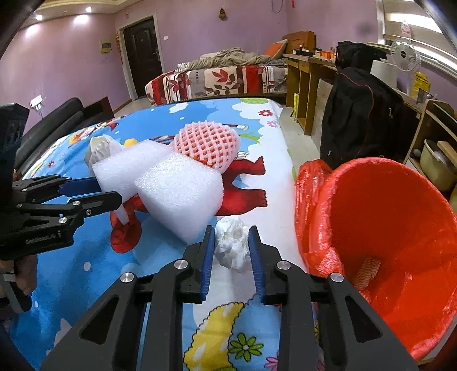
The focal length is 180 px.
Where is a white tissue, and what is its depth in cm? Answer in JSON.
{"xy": [232, 249], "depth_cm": 12.4}
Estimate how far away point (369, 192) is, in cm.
19.7
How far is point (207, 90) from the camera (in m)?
1.984
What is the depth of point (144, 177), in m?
0.157
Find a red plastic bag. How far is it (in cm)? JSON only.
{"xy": [378, 224], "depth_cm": 21.8}
